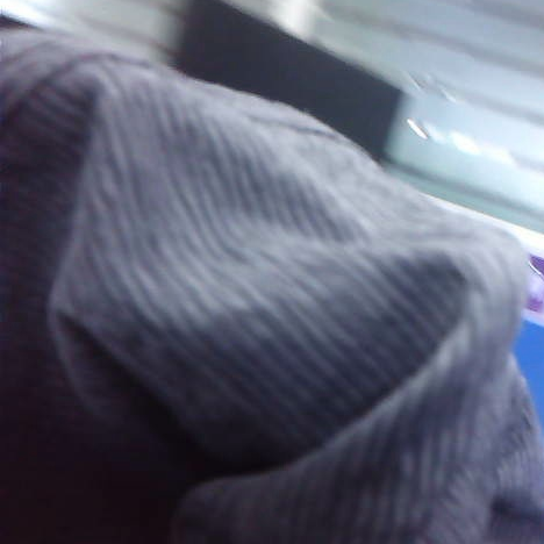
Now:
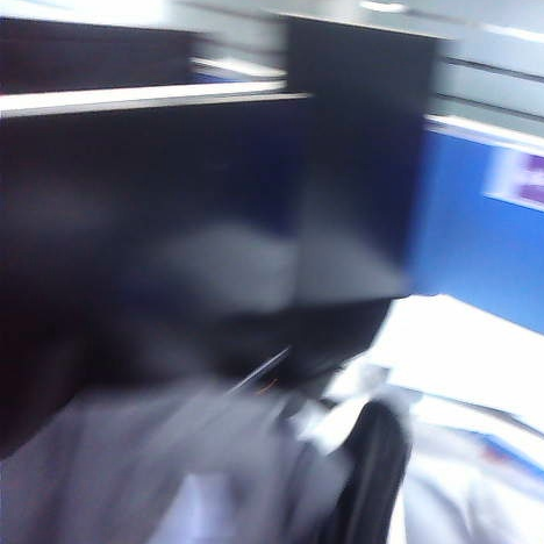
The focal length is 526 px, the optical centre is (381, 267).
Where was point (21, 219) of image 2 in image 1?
out of view
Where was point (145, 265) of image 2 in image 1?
out of view
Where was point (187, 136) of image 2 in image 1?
out of view
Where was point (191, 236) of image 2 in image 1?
out of view
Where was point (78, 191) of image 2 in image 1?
out of view
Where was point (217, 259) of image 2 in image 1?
out of view
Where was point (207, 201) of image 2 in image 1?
out of view
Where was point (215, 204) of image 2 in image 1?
out of view
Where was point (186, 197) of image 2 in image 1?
out of view
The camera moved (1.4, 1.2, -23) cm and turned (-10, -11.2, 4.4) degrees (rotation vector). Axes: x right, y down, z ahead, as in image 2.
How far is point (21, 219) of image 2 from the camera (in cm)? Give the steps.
In image 1: out of view, so can't triangulate
Depth ≈ 32.9 cm
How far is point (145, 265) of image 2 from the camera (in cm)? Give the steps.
In image 1: out of view, so can't triangulate
Depth ≈ 44.6 cm
